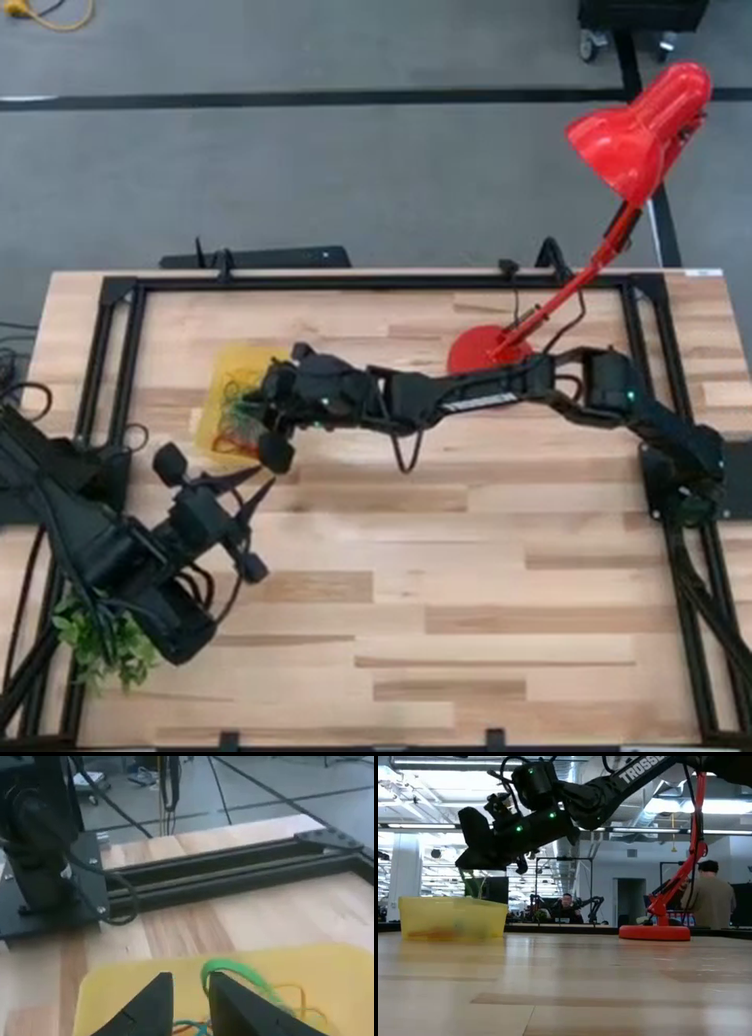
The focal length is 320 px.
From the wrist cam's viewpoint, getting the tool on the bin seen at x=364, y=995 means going down.
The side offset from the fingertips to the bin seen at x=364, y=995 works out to 12.6 cm right.
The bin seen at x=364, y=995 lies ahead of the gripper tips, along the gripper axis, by 8.6 cm.
